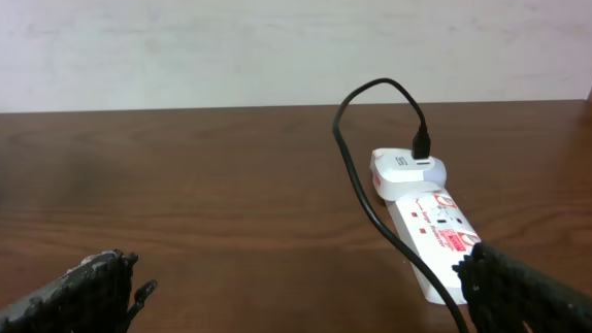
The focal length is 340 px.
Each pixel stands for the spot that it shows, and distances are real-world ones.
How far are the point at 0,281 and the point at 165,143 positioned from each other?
0.25m

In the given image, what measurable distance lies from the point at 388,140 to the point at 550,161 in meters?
0.21

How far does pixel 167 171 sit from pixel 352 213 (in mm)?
241

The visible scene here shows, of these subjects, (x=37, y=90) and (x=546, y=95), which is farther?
(x=546, y=95)

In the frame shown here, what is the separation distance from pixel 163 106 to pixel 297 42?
0.26m

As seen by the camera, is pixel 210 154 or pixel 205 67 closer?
pixel 210 154

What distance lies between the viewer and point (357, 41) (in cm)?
53.9

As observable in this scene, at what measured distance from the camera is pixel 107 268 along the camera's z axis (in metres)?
0.09

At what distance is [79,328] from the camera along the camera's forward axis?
0.246ft

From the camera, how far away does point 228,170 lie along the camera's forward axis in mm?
431

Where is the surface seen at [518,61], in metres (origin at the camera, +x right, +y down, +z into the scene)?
(0.385, -0.182, 0.577)

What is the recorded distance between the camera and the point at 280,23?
517mm

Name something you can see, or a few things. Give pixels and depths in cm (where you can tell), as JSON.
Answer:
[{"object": "pale wall", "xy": [271, 36], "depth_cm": 52.8}, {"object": "white adapter", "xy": [404, 168], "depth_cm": 34.5}, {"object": "black cable", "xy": [357, 181]}]

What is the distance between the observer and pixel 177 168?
1.432 ft

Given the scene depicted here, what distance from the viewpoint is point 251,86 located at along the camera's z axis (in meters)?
0.57

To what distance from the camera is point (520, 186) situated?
402 millimetres

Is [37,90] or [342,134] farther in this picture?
[37,90]

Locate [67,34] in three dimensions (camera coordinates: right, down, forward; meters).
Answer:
(-0.364, -0.211, 0.517)
